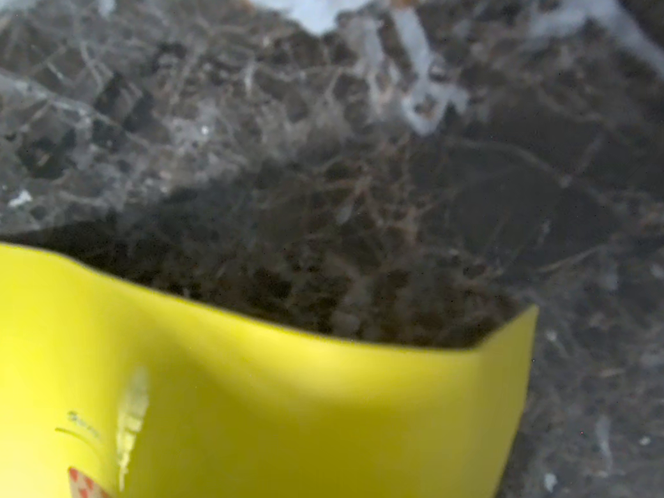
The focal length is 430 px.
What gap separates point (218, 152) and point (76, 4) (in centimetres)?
3.7

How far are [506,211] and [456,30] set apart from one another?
31 millimetres

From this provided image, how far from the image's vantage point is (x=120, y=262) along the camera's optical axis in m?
0.086

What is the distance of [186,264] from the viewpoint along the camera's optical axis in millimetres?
86

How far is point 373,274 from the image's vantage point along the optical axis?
3.46 inches

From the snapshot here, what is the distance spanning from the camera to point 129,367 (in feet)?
0.280

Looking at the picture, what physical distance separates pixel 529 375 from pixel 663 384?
25 mm

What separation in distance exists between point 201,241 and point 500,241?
0.192 feet

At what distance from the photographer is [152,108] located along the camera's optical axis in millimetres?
84

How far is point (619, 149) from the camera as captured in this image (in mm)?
88

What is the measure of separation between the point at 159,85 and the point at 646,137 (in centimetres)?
8.9

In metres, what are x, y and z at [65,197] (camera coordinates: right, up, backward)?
(-0.056, 0.010, -0.085)

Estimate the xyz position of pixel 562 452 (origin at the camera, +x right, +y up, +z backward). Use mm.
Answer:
(47, -40, -92)

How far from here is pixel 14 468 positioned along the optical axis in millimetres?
87

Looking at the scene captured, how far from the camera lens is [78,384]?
86 millimetres

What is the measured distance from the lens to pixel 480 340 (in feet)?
0.294

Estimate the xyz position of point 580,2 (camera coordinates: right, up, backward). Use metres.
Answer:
(0.041, 0.038, -0.086)

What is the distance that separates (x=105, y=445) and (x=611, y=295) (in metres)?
0.107
